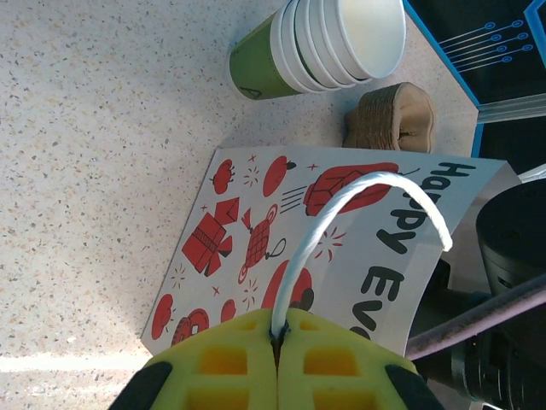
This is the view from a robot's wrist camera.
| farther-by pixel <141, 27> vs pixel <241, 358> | 239 mm |
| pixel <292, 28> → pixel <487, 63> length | 667 mm |
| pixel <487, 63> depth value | 720 mm |
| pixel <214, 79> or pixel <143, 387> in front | pixel <143, 387> |
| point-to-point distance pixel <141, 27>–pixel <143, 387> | 336 mm |
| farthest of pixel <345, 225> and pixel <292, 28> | pixel <292, 28> |
